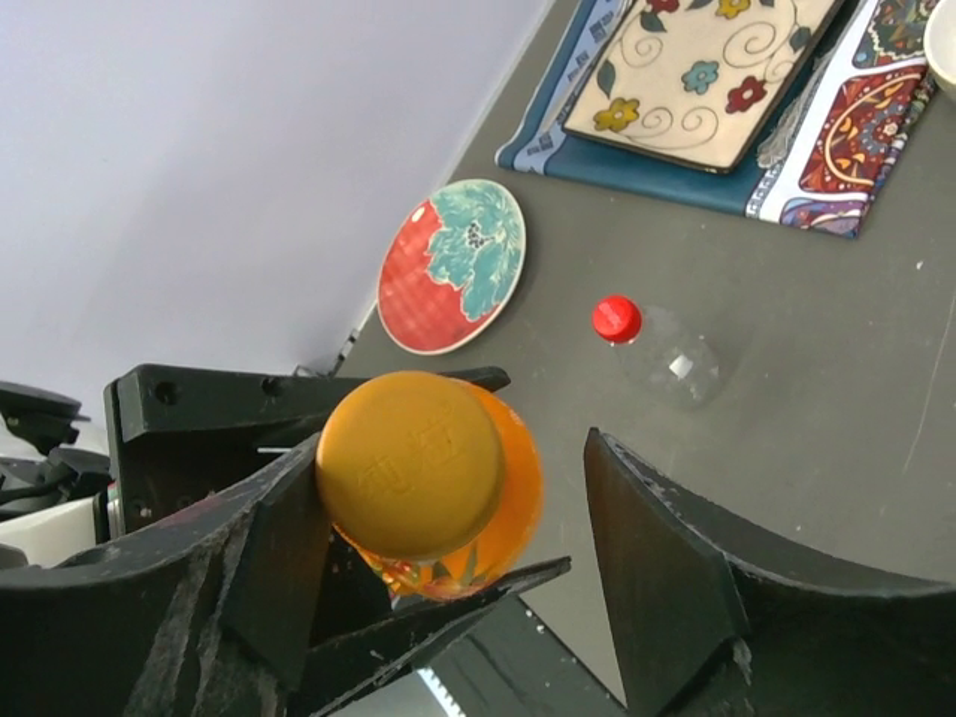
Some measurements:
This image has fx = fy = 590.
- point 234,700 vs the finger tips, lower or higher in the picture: Lower
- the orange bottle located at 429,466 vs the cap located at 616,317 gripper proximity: The orange bottle
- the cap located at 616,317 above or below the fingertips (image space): Above
